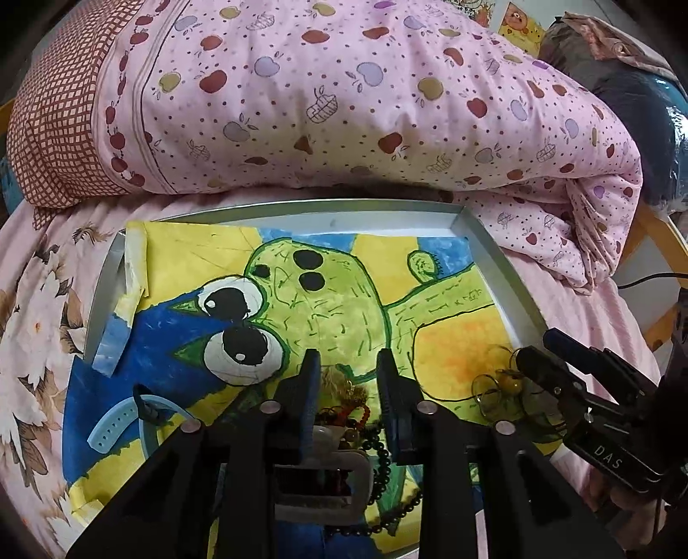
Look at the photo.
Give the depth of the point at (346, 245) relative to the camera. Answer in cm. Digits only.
23.4
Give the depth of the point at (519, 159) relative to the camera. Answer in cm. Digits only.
17.5
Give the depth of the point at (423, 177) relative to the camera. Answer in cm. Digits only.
21.3
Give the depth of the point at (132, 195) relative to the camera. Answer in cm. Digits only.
19.9
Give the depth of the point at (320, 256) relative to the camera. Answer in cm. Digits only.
22.2
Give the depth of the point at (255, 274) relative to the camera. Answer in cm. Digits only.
19.9
